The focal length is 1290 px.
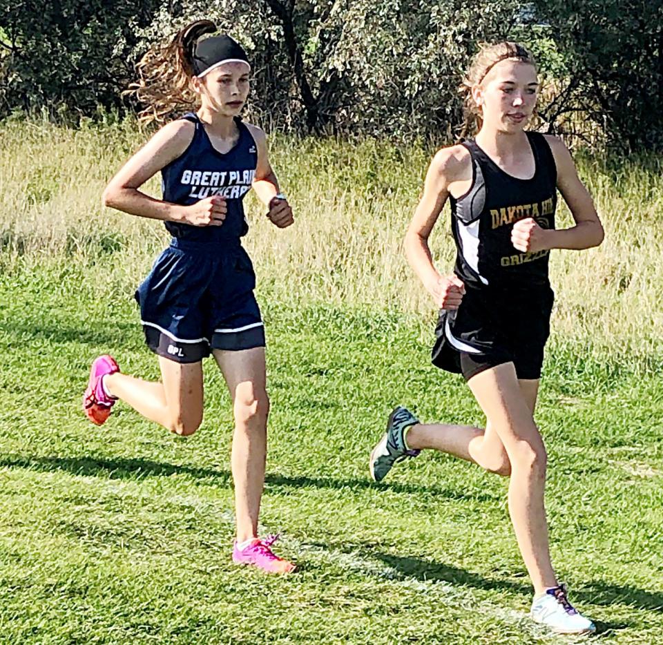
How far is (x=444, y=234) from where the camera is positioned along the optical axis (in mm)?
12789

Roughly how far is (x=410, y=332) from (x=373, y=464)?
384 cm

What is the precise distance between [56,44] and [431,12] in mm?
8190

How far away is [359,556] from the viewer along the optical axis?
198 inches

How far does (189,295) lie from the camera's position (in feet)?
16.2

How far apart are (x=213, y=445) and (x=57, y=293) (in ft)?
14.4

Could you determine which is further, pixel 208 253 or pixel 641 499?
pixel 641 499

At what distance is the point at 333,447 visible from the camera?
23.0ft

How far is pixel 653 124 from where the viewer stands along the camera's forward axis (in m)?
19.8

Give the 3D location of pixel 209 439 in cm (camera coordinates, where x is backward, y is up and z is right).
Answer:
(-704, -64, -66)

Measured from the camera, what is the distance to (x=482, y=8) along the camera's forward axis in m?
16.7

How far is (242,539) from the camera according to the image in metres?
4.79

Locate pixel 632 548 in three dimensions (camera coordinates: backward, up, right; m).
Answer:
(-5.48, -0.96, 1.28)

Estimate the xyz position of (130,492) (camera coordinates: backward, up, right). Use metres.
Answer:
(-5.80, -0.77, -0.91)

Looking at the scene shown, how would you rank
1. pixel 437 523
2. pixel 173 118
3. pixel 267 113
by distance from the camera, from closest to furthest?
pixel 437 523 < pixel 173 118 < pixel 267 113

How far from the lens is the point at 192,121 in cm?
495

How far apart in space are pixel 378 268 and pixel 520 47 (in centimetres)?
680

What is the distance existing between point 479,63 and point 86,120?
1537cm

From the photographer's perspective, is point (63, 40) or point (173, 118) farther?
point (63, 40)

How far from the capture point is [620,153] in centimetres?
1791

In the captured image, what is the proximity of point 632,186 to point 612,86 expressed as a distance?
4.98m

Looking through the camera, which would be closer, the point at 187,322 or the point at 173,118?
the point at 187,322

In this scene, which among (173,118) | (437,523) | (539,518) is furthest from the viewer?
(173,118)
